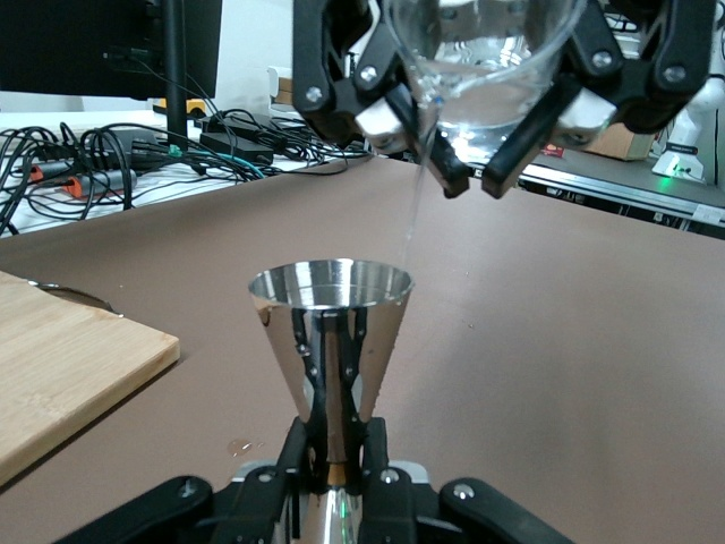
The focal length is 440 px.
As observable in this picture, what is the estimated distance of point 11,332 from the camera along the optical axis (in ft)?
1.012

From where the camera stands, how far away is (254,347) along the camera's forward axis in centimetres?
36.8

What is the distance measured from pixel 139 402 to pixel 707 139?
262.2 centimetres

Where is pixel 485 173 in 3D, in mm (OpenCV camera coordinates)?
(51, -44, 188)

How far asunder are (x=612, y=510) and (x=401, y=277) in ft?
0.822

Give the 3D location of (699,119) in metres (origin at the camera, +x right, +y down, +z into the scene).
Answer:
(1.567, -0.740, 2.051)

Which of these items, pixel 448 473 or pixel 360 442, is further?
pixel 448 473

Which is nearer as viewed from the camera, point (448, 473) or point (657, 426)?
point (448, 473)

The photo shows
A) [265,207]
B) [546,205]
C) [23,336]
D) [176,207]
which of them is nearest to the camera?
[23,336]

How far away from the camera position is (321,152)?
1161 millimetres

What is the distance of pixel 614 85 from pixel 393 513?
0.175 m

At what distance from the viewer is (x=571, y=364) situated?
422 mm

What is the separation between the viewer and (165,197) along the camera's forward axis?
692 millimetres

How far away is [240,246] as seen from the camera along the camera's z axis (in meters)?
0.550

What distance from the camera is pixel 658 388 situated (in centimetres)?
40.9

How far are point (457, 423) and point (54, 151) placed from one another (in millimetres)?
720

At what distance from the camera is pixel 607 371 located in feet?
1.385
